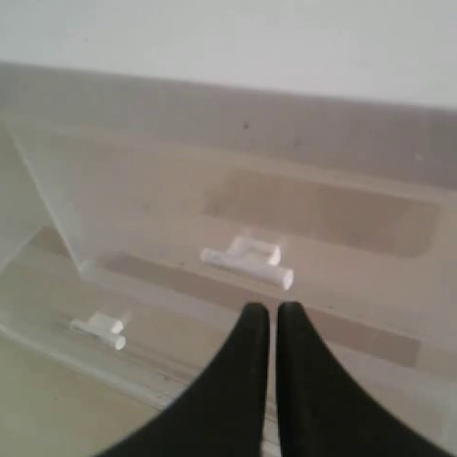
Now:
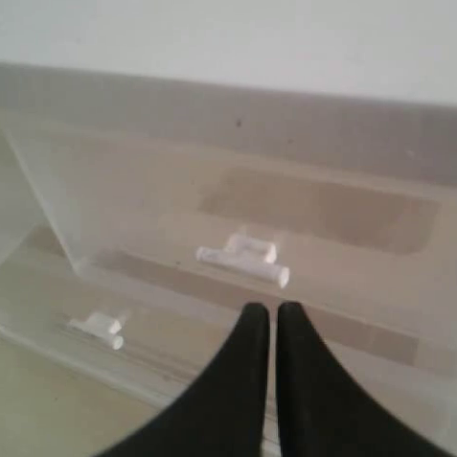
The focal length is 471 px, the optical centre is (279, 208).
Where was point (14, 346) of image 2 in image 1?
[15, 346]
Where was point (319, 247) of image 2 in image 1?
[322, 249]
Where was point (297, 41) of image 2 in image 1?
[302, 45]
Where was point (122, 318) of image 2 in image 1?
[124, 319]
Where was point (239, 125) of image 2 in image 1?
[244, 128]
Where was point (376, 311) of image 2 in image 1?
[378, 314]
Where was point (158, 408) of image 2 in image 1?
[157, 409]
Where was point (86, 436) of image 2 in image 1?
[87, 436]
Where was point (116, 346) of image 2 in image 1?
[118, 346]
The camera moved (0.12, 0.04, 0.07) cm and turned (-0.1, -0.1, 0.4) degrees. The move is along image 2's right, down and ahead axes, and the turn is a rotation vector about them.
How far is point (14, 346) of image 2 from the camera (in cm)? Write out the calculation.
In image 1: (15, 346)
Lens distortion: small
Corrected for the turn = (15, 346) rotated by (0.1, 0.1, -0.4) degrees = (17, 347)
Disparity in x = 17 - 14 = 3 px, too small to triangulate
Depth ≈ 34.9 cm
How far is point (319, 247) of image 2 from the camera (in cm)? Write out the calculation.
In image 1: (322, 249)
Lens distortion: small
Corrected for the turn = (322, 249) rotated by (0.1, 0.1, -0.4) degrees = (323, 248)
Disparity in x = 323 - 319 = 4 px, too small to triangulate
Depth ≈ 15.3 cm
